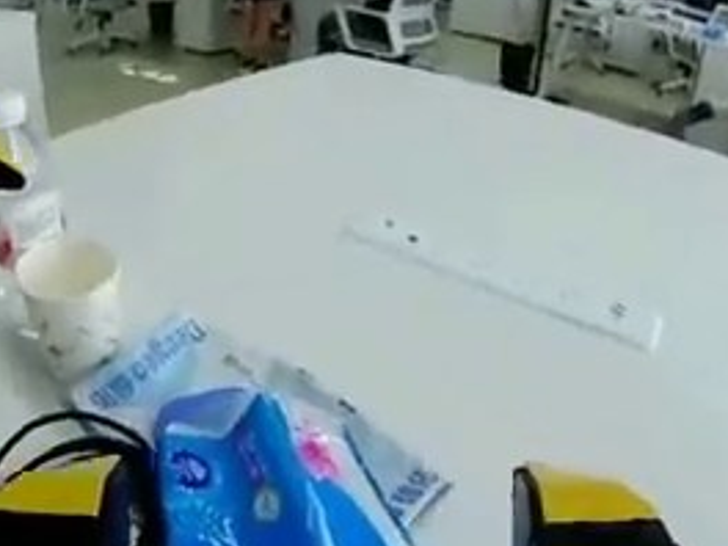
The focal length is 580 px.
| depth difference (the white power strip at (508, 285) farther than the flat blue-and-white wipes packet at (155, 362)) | 5.4 inches |
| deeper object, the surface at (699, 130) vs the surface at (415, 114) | The surface at (699, 130) |
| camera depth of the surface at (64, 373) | 13.2 inches |
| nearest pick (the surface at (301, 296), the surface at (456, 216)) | The surface at (301, 296) |
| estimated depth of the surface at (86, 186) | 23.2 inches |
